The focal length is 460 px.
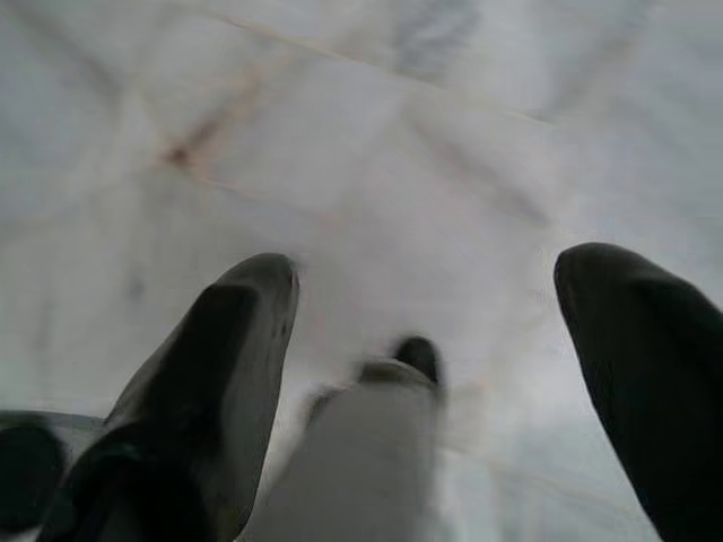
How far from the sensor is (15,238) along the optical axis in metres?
0.82

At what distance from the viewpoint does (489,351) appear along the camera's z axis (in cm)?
61.7

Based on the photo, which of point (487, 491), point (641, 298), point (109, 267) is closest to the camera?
point (641, 298)

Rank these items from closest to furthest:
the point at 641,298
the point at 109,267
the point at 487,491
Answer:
the point at 641,298 < the point at 487,491 < the point at 109,267

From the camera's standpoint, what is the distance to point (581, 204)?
0.61m

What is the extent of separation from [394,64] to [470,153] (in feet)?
0.56

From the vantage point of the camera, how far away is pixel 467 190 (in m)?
0.64

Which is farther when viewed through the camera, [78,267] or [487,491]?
[78,267]

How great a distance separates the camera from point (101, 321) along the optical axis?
30.89 inches

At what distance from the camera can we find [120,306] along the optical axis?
0.78 m

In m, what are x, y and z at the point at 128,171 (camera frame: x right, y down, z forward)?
(-0.408, -0.165, 0.795)

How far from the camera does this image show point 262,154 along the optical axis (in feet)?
2.38

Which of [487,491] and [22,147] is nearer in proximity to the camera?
[487,491]

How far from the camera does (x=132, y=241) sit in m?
0.79

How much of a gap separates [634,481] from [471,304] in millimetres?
562

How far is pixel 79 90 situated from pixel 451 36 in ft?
2.17

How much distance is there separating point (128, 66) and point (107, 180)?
8.11 inches

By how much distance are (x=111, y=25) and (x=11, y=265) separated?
46.9 cm

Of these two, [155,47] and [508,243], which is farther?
[155,47]

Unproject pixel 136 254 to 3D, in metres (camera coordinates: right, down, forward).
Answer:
(-0.387, -0.019, 0.782)

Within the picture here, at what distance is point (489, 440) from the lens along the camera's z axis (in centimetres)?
61.0

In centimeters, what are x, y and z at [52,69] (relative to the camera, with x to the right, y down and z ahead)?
(-56.4, -35.8, 83.0)

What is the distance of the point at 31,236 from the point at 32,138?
181 mm
